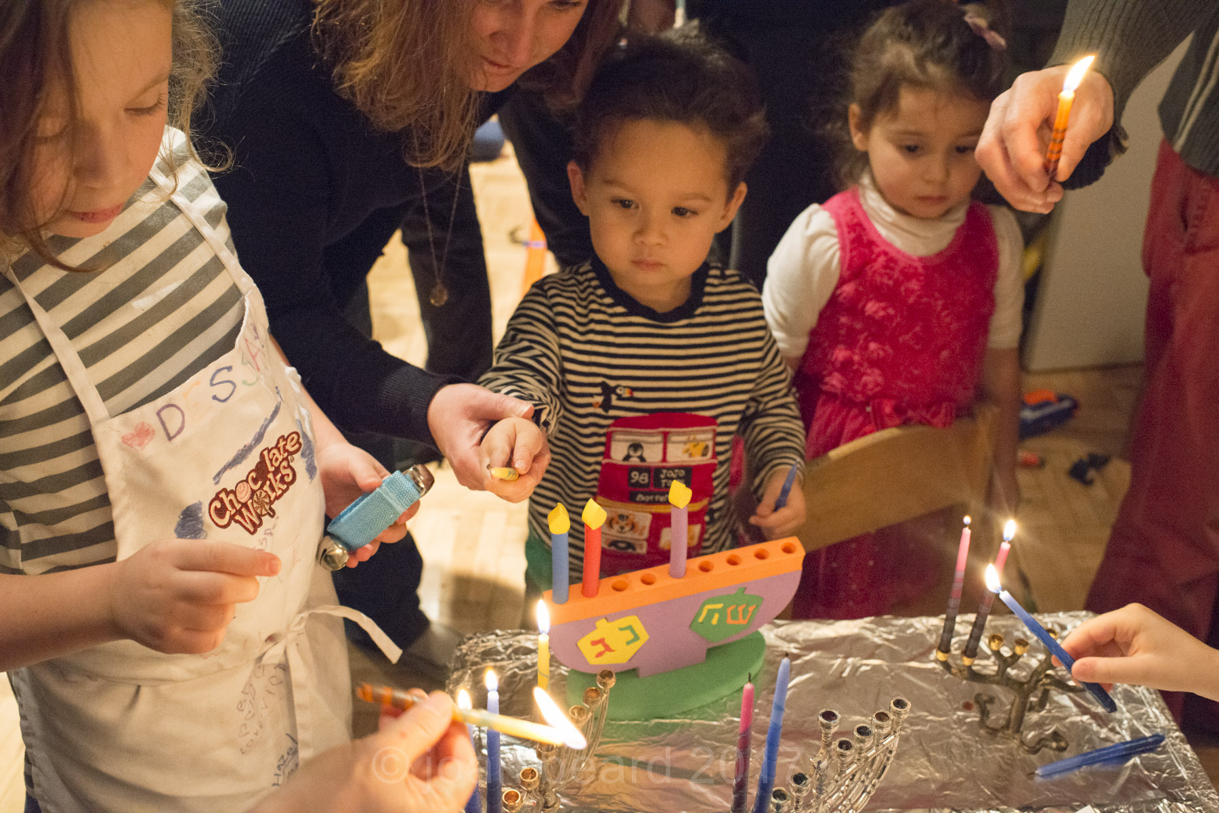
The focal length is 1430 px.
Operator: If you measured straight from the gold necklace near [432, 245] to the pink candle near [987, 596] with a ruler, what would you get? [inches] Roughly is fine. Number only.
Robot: 27
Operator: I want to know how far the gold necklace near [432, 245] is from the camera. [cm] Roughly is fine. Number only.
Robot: 147
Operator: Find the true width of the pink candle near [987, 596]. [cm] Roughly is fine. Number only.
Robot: 1
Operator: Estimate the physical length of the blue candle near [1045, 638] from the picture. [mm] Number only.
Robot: 139
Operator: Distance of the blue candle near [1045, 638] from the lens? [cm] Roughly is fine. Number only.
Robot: 102
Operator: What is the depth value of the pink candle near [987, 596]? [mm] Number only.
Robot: 1099
